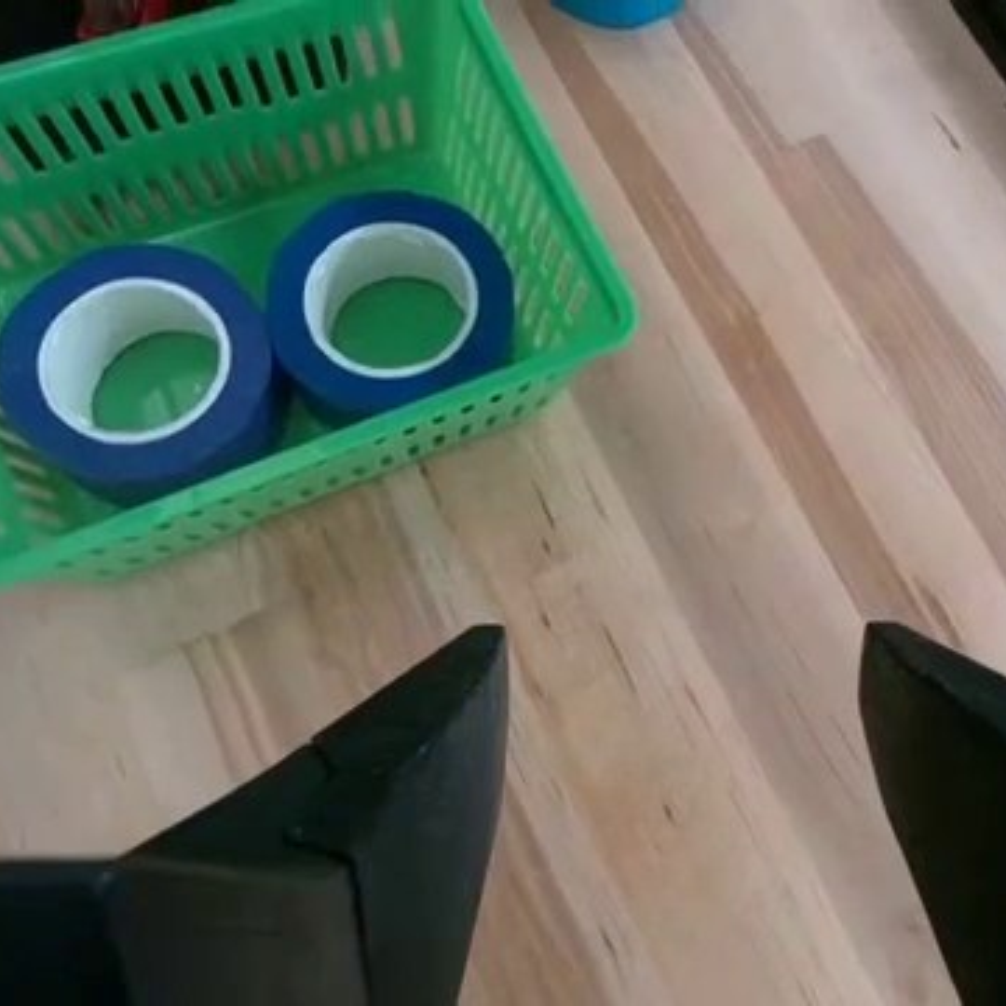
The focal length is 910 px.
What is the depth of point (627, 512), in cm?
24.4
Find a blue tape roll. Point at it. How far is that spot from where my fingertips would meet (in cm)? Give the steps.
Where the fingertips would meet: at (697, 660), depth ≈ 10.9 cm
Blue tape roll: at (132, 292), depth ≈ 21.9 cm
Ahead = object depth - fingertip depth = 21.9 - 10.9 = 11.0 cm
Right of the fingertips ≈ -12.7 cm
Down from the fingertips ≈ -7.1 cm
Total distance = sqrt(ahead^2 + right^2 + down^2) = sqrt(11.0^2 + (-12.7)^2 + (-7.1)^2) = 18.2 cm
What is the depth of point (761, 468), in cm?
25.3
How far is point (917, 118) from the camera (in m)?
0.294
